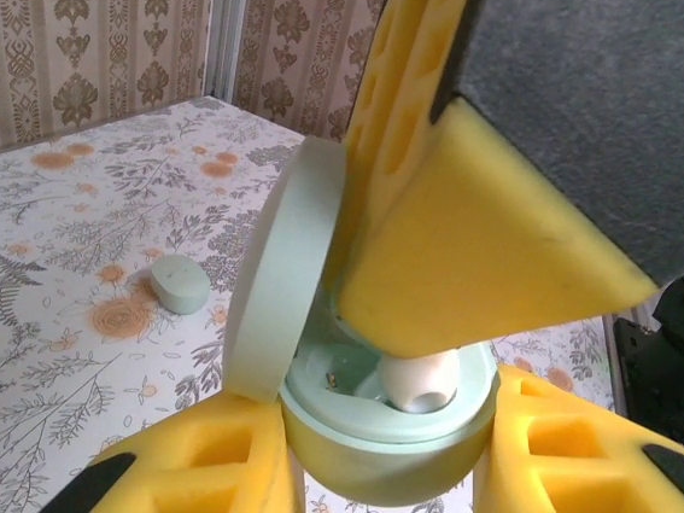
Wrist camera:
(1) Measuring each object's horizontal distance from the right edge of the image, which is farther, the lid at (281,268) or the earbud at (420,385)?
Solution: The lid.
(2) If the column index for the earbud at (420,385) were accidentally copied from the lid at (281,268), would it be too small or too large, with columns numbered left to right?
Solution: Too small.
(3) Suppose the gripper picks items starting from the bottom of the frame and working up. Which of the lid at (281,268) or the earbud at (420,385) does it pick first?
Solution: The earbud.
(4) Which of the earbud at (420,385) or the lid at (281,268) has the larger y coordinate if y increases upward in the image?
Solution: The lid.
